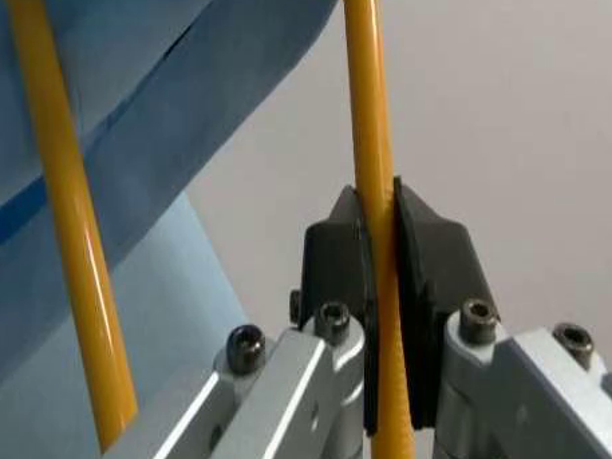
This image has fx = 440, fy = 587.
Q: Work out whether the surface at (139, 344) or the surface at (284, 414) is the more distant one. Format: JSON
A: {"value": "surface at (139, 344)"}
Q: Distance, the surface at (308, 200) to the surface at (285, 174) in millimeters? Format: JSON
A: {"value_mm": 41}
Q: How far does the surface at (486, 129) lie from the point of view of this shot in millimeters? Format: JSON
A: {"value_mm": 619}
